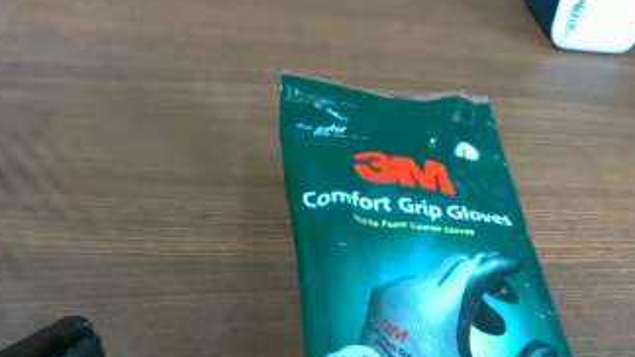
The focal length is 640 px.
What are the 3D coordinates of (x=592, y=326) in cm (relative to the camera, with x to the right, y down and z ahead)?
(14.0, 7.6, 31.4)

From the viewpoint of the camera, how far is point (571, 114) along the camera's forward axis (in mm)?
449

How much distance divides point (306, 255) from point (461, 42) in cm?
28.2

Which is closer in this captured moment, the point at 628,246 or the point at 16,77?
the point at 628,246

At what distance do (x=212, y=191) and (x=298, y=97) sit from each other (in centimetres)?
7.3

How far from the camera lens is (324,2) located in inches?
20.17

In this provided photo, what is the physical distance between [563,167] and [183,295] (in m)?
0.250

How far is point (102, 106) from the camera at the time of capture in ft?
1.264

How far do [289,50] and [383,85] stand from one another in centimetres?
7.3

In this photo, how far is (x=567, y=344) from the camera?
30.4 cm

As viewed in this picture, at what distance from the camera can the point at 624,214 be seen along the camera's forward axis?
0.377 meters

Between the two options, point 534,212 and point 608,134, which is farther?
point 608,134

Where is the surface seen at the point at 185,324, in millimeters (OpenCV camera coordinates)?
(-55, 62, 289)

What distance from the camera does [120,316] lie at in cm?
28.9

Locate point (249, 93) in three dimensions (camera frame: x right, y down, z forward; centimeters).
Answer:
(-4.2, -5.5, 41.5)

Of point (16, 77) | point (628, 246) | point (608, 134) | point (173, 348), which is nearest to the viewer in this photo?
point (173, 348)

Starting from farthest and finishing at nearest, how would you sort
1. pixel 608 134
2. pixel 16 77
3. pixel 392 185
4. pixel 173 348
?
pixel 608 134 → pixel 16 77 → pixel 392 185 → pixel 173 348

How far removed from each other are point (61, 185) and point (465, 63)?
0.293 m

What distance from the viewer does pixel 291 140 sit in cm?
34.9

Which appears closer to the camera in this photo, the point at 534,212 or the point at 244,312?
the point at 244,312

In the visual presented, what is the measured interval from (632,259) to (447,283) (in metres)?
0.135

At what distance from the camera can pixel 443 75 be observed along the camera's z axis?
461mm

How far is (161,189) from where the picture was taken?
344 millimetres
